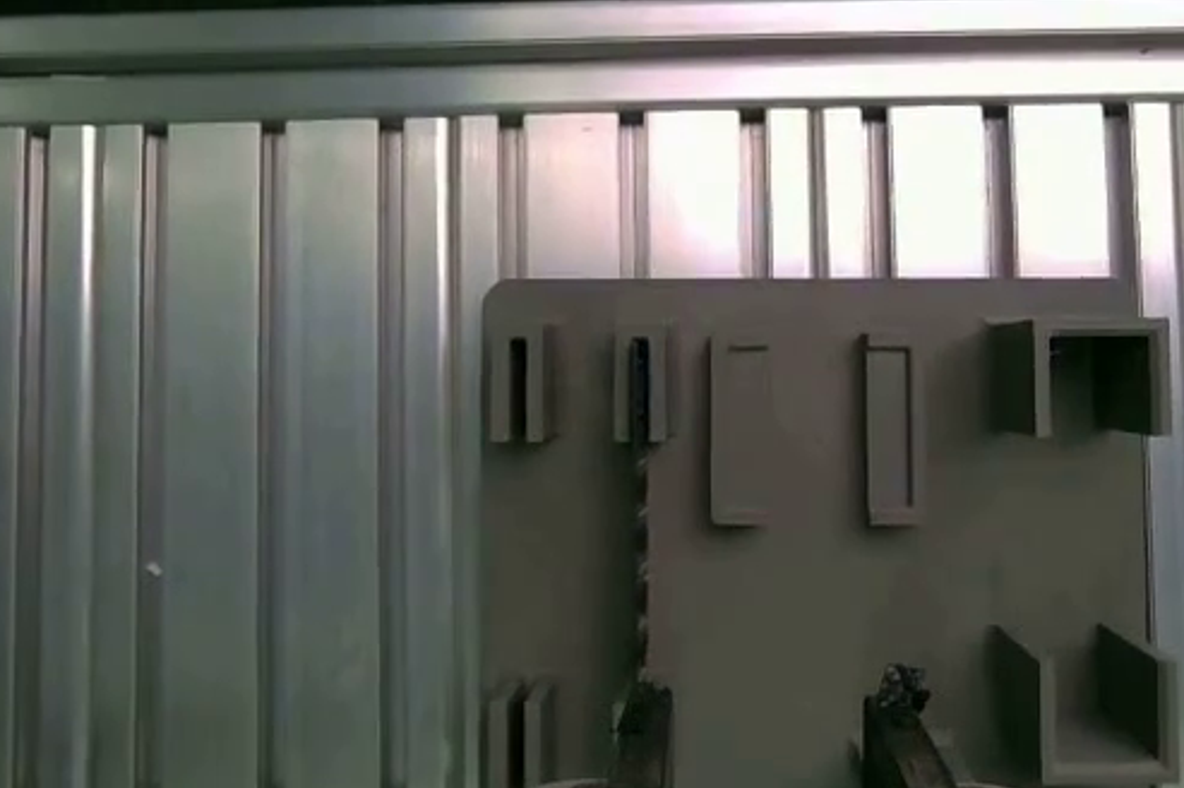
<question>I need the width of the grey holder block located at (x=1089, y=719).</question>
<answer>4.9 cm.</answer>
